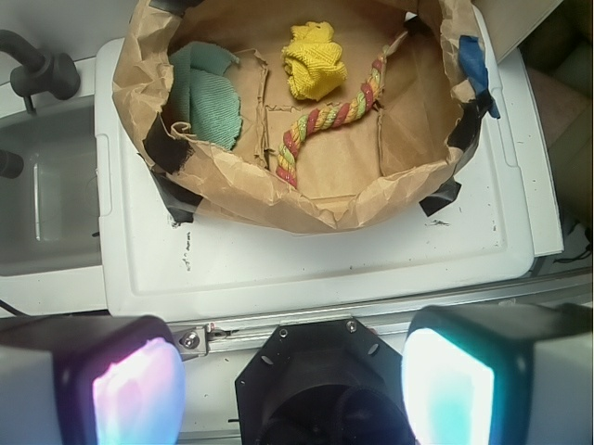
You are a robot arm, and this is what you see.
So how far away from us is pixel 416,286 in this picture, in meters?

Its depth is about 0.273 meters.

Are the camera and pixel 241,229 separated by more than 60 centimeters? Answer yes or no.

No.

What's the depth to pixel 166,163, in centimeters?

Approximately 17.7 centimeters.

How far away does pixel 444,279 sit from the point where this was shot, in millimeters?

I'd say 273 millimeters.

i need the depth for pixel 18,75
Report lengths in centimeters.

29.3 centimeters.

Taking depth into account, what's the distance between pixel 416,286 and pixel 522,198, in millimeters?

approx 135 millimeters

